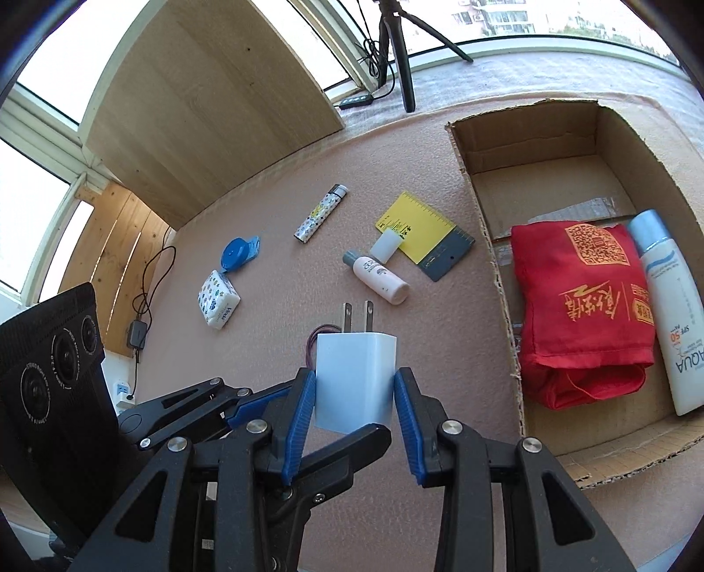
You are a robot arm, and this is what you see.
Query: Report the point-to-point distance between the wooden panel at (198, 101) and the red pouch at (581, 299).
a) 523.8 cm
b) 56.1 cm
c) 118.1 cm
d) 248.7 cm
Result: b)
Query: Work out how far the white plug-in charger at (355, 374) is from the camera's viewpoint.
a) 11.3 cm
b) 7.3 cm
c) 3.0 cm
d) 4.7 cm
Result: a)
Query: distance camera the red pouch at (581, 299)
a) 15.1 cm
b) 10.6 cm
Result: b)
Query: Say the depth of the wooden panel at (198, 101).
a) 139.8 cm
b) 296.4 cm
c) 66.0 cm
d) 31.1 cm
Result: d)
